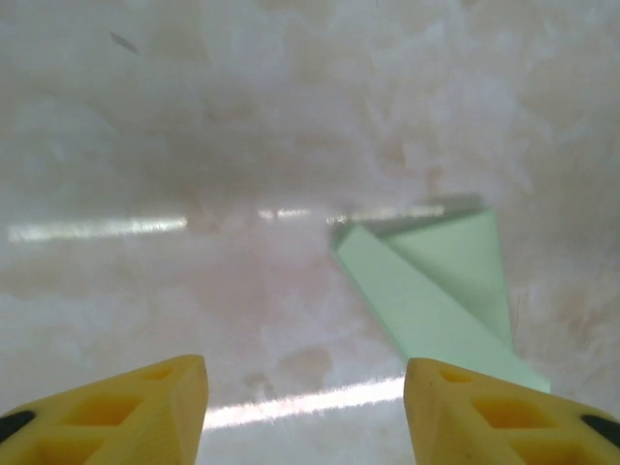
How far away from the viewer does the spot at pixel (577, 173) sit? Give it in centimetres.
19 centimetres

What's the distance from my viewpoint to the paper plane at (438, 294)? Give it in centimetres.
17 centimetres

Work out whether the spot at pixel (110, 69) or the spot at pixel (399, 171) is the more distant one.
The spot at pixel (399, 171)

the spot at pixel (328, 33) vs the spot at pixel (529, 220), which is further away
The spot at pixel (529, 220)

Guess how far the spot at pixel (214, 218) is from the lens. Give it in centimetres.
15 centimetres

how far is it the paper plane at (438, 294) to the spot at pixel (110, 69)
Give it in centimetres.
16 centimetres

